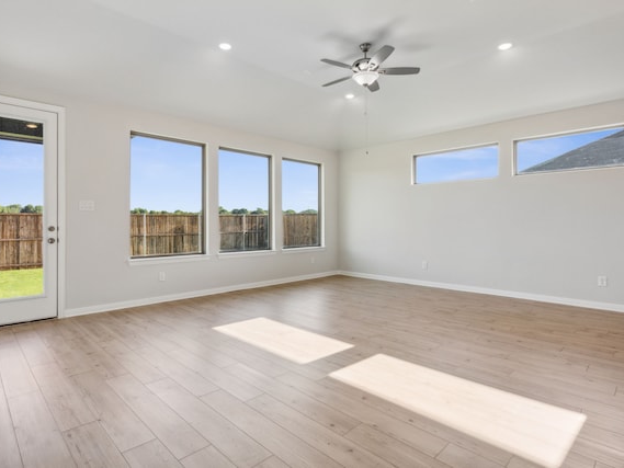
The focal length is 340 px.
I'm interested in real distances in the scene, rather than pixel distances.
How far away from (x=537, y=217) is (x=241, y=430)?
5.06m

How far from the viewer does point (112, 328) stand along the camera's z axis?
363 centimetres

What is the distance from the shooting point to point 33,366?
263 cm

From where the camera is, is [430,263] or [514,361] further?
[430,263]

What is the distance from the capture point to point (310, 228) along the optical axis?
7.30m

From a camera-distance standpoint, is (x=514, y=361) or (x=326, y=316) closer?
(x=514, y=361)

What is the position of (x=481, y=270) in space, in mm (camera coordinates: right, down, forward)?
(2730, 583, 5652)

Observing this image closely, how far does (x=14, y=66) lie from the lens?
3.44 meters

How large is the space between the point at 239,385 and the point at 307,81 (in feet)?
13.5

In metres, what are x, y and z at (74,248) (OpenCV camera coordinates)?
(-2.92, 0.17, 4.11)

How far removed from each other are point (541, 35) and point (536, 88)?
0.94 m

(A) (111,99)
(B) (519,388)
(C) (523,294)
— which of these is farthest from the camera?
(C) (523,294)

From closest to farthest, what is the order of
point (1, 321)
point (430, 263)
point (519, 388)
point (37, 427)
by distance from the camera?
1. point (37, 427)
2. point (519, 388)
3. point (1, 321)
4. point (430, 263)

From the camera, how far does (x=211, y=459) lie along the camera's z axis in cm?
161

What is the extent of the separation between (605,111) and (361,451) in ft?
17.5

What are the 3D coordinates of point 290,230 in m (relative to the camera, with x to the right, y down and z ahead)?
(-0.45, -0.07, 6.85)

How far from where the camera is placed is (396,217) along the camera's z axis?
21.9ft

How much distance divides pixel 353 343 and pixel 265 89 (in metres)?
3.66

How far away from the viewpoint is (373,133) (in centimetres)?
645

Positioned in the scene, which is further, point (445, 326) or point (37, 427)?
point (445, 326)

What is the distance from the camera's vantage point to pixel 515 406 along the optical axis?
2.17 meters

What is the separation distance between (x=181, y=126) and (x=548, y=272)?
5.76 m

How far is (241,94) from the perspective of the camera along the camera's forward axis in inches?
191
